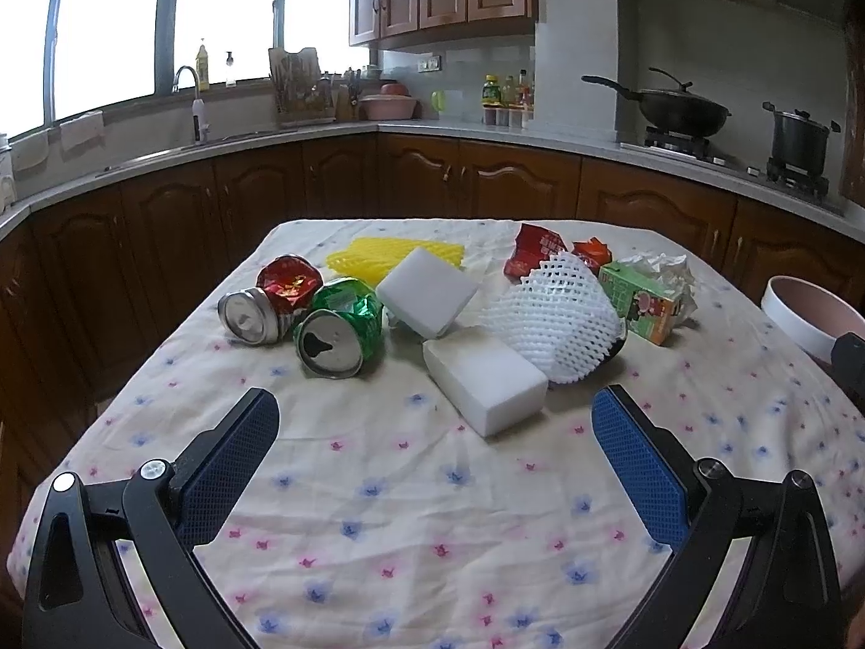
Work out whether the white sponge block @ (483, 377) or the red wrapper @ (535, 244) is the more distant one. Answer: the red wrapper
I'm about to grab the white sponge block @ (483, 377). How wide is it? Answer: 2 in
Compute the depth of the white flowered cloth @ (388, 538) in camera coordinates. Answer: 6 in
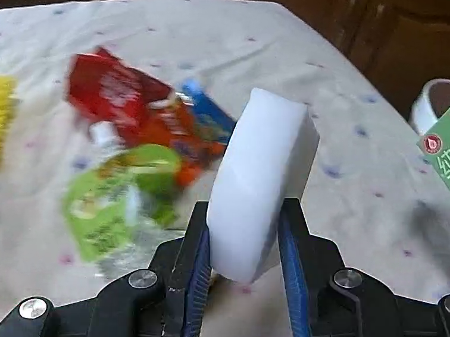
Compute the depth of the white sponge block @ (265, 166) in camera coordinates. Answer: 4 in
